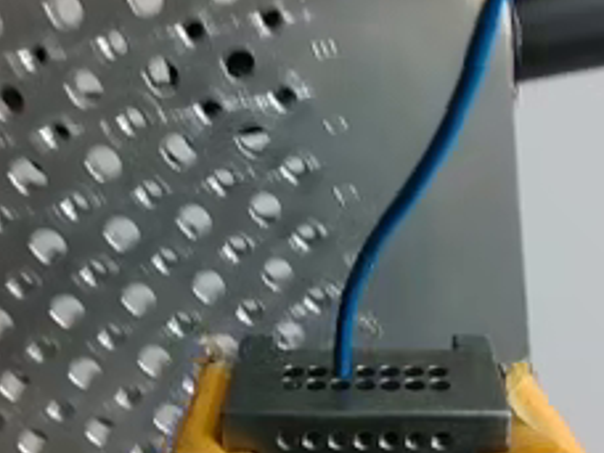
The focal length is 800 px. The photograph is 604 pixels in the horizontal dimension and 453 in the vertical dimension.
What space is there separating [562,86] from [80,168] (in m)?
0.164

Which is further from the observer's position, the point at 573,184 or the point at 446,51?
the point at 573,184

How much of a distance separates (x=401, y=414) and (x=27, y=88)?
14.3cm

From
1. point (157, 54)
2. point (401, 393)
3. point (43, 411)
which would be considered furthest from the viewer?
point (43, 411)

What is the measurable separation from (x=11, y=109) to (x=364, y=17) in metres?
0.094

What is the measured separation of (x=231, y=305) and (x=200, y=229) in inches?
0.97

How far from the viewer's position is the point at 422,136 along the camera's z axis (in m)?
0.220

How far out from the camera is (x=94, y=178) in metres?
0.220

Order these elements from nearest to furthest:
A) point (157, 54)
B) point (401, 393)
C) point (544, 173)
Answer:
point (401, 393), point (157, 54), point (544, 173)

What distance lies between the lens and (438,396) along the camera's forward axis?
0.119 metres

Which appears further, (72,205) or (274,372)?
(72,205)

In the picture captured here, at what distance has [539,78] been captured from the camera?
249 mm

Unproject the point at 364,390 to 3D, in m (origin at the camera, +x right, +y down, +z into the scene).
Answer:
(0.010, 0.025, 0.122)

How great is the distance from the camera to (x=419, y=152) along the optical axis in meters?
0.222

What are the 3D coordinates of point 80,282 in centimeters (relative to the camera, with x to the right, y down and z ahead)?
(-6.2, 1.6, 22.8)

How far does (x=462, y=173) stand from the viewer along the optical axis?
0.224 m

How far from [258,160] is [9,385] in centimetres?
9.9

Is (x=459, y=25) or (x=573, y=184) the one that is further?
(x=573, y=184)

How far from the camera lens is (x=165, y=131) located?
21.7cm

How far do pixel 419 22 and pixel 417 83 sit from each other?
0.016 metres

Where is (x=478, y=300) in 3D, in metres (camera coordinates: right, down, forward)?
(0.053, 0.022, 0.235)

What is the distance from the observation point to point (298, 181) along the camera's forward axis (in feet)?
0.729

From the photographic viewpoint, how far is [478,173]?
224mm
